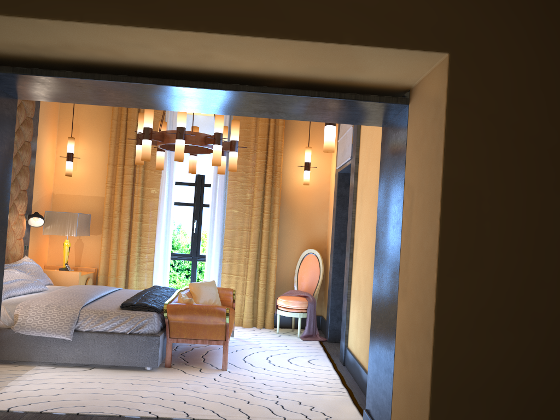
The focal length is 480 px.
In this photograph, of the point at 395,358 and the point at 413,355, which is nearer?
the point at 413,355

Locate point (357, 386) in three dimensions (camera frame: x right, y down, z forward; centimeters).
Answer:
(70, 151, 439)

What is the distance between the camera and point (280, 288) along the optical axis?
6928 mm

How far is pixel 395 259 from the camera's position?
9.23ft

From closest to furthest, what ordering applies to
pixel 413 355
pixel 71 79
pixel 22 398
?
1. pixel 413 355
2. pixel 71 79
3. pixel 22 398

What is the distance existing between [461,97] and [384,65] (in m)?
0.43

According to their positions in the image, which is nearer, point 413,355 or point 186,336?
point 413,355

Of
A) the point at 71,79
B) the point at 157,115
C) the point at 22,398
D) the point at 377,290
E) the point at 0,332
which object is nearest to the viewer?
the point at 71,79

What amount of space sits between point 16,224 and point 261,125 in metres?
3.32

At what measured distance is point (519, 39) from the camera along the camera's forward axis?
2.21 m

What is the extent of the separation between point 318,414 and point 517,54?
2.73 metres

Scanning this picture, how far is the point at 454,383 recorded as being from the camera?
7.09 ft

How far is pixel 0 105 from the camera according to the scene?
300 centimetres

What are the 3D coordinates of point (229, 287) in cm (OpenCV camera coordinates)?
(-70, 94, 676)

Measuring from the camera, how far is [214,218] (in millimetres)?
6825

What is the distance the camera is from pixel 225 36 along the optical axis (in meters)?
2.17

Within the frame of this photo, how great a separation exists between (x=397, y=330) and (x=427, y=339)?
47 centimetres

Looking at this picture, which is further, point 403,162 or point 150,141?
point 150,141

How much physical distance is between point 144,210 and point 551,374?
18.2ft

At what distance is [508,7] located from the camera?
221cm

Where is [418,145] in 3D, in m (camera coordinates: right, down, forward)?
(0.72, -0.39, 2.54)

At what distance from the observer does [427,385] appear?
7.20 ft

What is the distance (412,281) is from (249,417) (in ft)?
5.65
